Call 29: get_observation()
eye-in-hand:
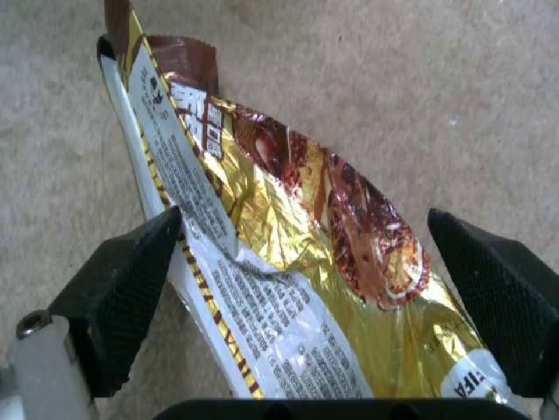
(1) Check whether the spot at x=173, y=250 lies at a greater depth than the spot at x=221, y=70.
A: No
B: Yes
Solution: A
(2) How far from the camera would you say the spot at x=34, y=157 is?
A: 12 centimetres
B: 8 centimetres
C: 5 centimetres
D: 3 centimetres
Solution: A
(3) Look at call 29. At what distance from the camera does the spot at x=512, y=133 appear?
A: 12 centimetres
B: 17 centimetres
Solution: B
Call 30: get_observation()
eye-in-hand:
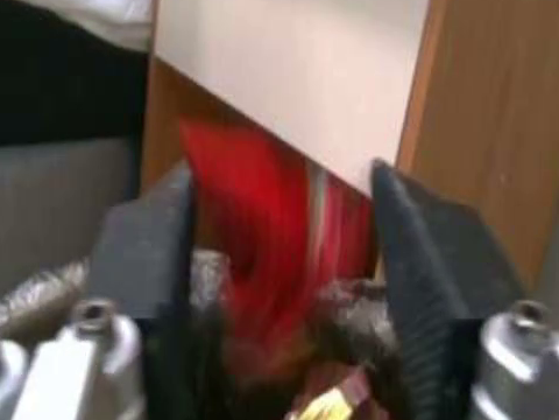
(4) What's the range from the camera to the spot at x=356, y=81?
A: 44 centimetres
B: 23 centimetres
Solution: A
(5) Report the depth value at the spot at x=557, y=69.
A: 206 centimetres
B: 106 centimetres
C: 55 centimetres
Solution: C
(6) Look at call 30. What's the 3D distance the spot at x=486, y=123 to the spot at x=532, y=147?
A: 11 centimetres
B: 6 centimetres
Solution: A
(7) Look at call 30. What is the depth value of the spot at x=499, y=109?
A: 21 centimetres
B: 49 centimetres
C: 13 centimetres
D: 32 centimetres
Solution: B
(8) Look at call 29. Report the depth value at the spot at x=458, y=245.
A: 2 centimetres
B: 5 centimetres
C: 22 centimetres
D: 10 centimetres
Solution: D
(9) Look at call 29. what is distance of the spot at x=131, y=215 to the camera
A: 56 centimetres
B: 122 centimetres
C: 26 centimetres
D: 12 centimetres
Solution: D
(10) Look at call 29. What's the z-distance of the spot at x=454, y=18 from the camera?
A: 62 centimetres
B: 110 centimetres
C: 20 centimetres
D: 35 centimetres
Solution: C
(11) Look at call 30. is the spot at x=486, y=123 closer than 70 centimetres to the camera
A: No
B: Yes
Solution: B
